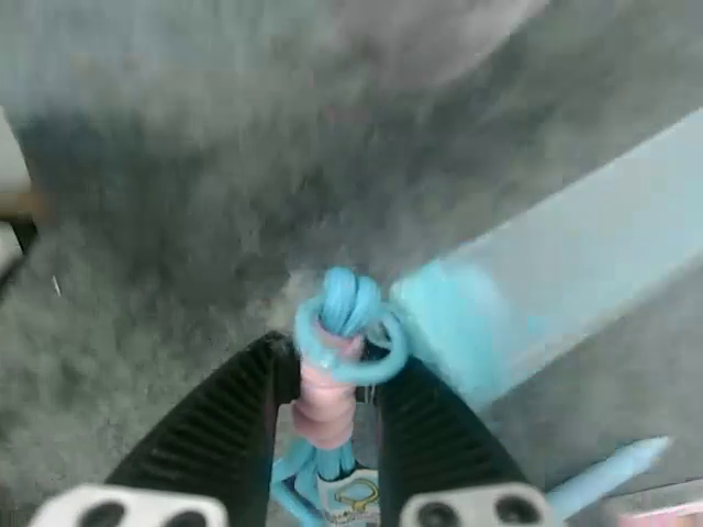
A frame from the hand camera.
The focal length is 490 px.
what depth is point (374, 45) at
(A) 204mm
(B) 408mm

(A)

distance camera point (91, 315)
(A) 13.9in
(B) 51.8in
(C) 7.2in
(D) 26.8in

(C)

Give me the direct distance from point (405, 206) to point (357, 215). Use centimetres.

2.0cm

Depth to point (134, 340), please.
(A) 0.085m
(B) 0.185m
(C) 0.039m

(B)

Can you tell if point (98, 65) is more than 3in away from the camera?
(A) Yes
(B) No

(A)

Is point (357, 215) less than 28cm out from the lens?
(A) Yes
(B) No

(A)

